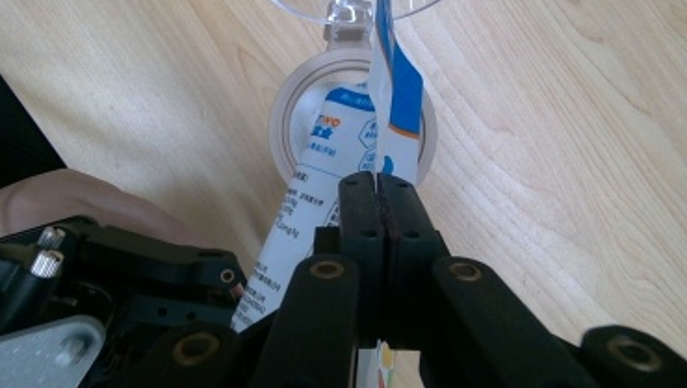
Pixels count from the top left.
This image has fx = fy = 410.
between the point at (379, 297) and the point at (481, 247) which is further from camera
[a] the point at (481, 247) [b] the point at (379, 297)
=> a
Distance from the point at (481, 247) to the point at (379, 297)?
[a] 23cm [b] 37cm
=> a
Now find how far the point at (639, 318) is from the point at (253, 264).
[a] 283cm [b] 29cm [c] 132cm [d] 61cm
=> b
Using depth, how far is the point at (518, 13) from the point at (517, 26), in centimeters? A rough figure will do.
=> 1cm
